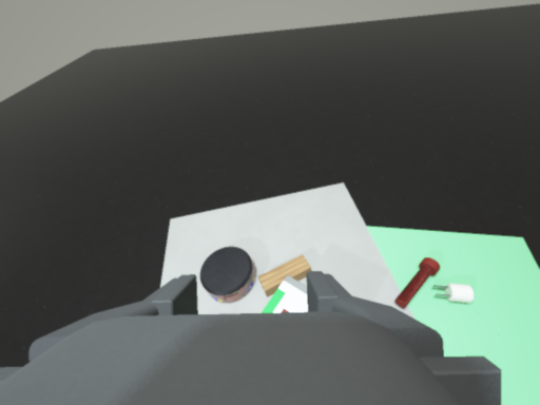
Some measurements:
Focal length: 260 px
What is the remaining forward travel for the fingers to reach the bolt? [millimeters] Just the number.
246
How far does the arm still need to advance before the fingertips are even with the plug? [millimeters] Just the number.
225
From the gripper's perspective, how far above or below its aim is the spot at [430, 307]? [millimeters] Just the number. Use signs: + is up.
-109
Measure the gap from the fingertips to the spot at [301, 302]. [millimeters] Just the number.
204
